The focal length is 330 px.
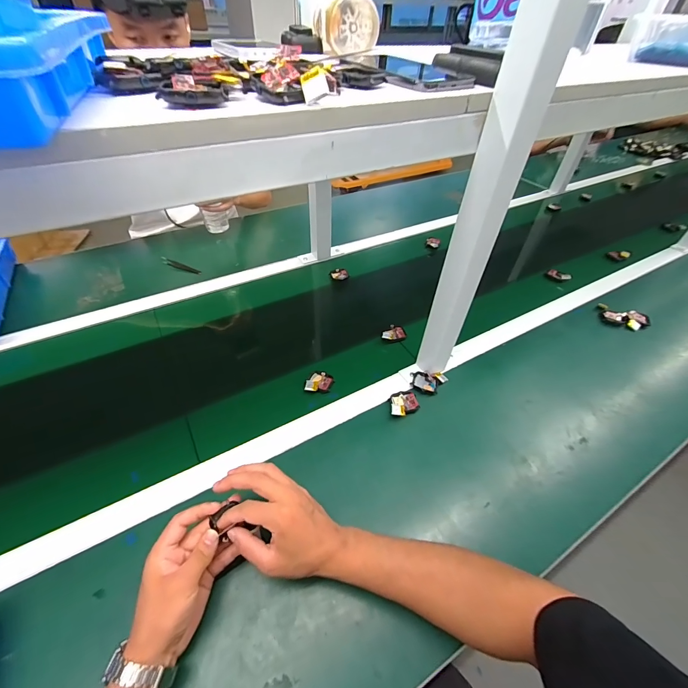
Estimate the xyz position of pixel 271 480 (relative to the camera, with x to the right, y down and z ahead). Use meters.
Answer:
(-0.079, 0.150, 0.367)

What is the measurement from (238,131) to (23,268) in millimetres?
910

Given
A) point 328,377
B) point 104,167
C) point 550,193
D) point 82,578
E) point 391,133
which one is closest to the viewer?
point 104,167

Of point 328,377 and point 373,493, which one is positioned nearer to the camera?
point 373,493

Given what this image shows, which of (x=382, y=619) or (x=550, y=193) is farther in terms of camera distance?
(x=550, y=193)

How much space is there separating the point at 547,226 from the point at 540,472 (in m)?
1.05

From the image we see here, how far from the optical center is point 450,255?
1.496 ft

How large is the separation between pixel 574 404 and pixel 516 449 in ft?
0.49

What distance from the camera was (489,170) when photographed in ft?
1.20

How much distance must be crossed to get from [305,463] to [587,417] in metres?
0.46

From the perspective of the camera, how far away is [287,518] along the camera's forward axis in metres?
0.34

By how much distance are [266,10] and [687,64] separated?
2.10m

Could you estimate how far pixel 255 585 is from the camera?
1.270 feet

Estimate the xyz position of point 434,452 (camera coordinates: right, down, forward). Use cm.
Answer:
(13.8, 16.4, 50.8)

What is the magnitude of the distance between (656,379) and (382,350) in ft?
1.60

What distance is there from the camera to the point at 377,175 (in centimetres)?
251.9

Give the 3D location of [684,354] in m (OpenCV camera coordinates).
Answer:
(0.642, 0.019, 0.631)

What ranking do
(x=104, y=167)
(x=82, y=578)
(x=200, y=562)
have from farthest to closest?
(x=82, y=578) > (x=200, y=562) > (x=104, y=167)

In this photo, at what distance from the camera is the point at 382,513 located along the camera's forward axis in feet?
1.46

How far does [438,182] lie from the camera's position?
97.4 centimetres

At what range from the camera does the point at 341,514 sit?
0.44m

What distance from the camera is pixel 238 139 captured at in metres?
0.25

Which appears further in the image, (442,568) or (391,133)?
(442,568)
